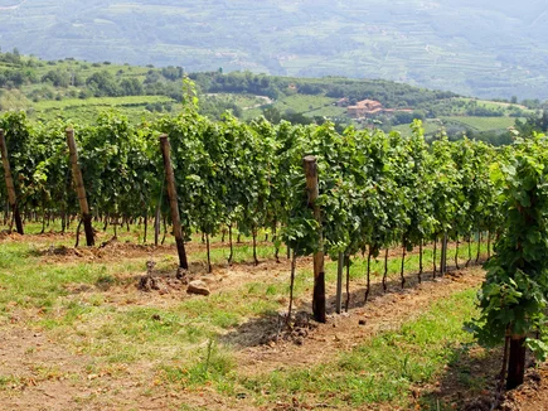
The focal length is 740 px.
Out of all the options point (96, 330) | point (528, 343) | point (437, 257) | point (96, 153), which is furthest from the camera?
point (437, 257)

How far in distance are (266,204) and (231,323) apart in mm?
7250

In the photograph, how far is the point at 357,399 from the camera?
11.1 metres

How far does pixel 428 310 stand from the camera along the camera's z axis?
16415mm

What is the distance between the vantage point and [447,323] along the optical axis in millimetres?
15168

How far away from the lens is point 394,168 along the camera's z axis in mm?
17399

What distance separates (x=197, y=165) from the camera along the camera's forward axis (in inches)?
719

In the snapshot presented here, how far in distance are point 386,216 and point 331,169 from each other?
1.78 meters

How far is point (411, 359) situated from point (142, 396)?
482 cm

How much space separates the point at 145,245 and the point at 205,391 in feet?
34.4

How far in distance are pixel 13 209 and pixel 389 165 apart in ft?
36.0

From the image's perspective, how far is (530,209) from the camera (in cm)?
1104

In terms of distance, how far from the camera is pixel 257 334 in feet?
45.7

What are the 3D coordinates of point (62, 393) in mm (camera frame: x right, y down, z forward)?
(-3090, 2750, 10706)

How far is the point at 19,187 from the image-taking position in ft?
74.6

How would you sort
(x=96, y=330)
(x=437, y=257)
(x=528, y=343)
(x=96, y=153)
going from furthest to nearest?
(x=437, y=257), (x=96, y=153), (x=96, y=330), (x=528, y=343)

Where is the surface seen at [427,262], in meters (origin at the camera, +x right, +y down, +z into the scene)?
(4.81, 1.80, 23.29)

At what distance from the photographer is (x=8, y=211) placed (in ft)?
85.9

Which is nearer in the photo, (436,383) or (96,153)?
(436,383)

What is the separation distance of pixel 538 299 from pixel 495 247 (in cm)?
119

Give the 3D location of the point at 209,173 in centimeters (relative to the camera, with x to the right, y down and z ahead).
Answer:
(-162, -81, 1859)

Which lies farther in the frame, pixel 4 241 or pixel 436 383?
pixel 4 241

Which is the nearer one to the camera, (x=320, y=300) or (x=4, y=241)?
(x=320, y=300)
